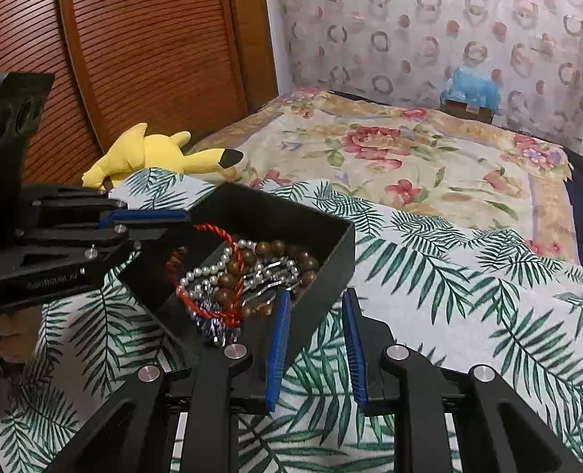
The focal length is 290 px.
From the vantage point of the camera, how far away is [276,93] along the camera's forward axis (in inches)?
86.00

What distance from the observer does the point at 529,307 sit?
6.41 inches

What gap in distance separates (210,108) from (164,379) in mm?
1256

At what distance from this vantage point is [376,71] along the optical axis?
5.472 feet

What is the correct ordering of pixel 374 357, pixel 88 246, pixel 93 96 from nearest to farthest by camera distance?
pixel 374 357, pixel 88 246, pixel 93 96

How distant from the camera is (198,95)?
1.047 m

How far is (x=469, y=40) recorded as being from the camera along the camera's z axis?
3.829 feet

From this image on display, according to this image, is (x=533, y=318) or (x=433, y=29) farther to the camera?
(x=433, y=29)

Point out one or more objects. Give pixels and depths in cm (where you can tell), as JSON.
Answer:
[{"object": "wardrobe door", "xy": [146, 22], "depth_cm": 70.1}, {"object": "yellow toy", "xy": [155, 154], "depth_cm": 65.5}, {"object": "smooth leaf-print cloth", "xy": [480, 314], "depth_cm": 17.4}, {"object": "twisted red cord bracelet", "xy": [206, 281]}]

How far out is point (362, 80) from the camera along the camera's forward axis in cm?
177.5

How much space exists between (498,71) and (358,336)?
6.364 ft

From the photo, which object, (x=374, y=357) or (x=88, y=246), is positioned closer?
(x=374, y=357)

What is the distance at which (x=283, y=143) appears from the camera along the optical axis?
3.293 feet

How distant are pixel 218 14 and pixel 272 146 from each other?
684 mm

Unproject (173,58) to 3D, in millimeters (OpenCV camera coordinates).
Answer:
(-470, -671, 870)

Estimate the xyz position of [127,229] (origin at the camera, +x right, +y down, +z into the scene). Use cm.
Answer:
(-8.9, -0.3, 13.6)

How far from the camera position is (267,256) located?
0.753 feet

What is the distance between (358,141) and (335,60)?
1.231 meters
